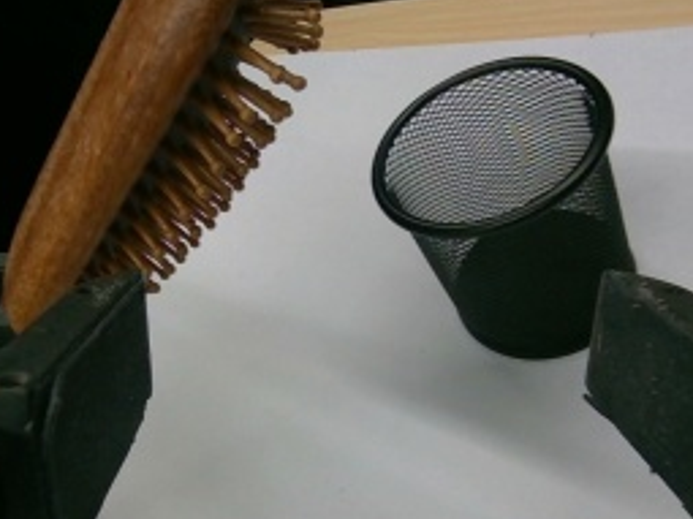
Prompt: If someone said the cup is to the right of the wooden hairbrush in this photo, would they be right?
Response: yes

Prompt: In a left-right flipped copy of this picture, which side would the wooden hairbrush be on relative to the cup, left or right?
Response: right

